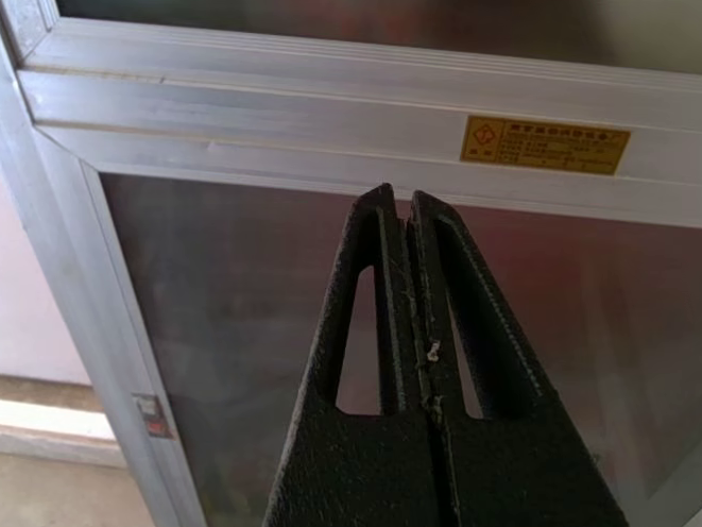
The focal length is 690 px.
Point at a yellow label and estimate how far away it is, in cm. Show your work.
Position in the image: (504, 141)
Endpoints: (464, 137), (622, 153)
Apparent span = sqrt((622 - 464)^2 + (153 - 137)^2) = 159 px
True span ≈ 9.0 cm
Distance = focal length * true span / apparent span = 690 * 9.0 / 159 = 39.1 cm
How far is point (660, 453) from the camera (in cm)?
62.6
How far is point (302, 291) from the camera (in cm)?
51.7
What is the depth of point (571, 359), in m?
0.535
